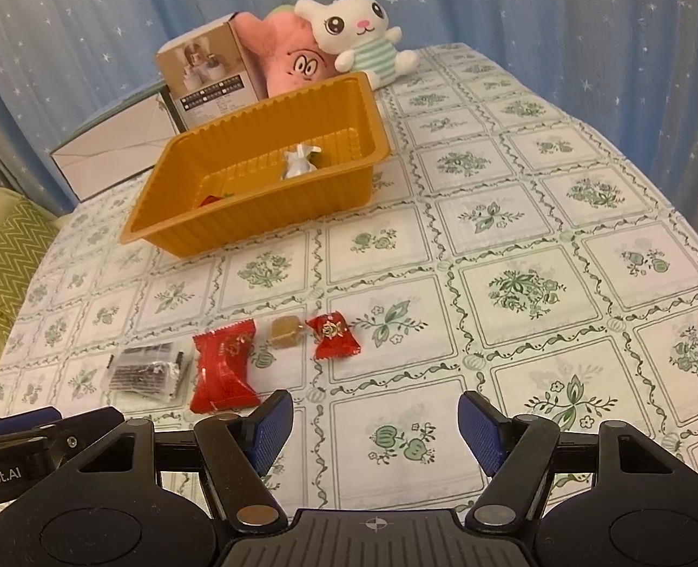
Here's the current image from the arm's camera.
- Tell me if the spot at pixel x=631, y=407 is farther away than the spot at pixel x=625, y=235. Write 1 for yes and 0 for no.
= 0
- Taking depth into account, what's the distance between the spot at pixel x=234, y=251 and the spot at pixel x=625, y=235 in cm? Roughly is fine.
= 35
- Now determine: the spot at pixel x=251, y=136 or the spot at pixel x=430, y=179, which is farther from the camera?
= spot at pixel x=251, y=136
